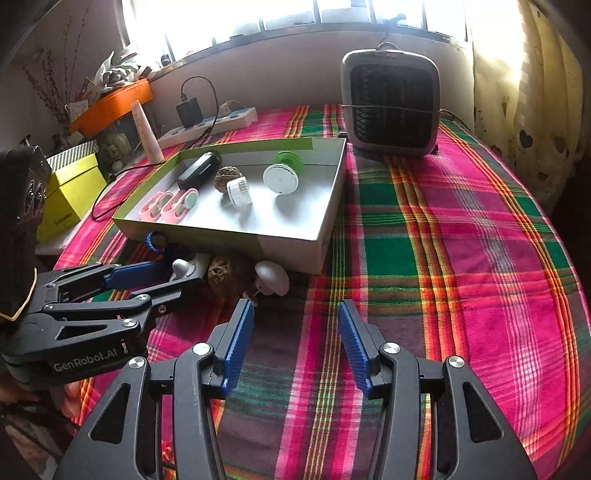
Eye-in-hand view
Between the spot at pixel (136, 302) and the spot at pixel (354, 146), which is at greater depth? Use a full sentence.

Between the spot at pixel (136, 302) and the spot at pixel (354, 146), the object deeper in the scene is the spot at pixel (354, 146).

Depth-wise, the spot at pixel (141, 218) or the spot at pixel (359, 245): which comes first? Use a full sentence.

Comparing the spot at pixel (141, 218) with the spot at pixel (359, 245), the nearer to the camera is the spot at pixel (359, 245).

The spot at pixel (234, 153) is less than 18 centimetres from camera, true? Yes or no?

no

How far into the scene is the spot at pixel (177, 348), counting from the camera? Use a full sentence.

The spot at pixel (177, 348) lies at roughly 13.1 centimetres from the camera.

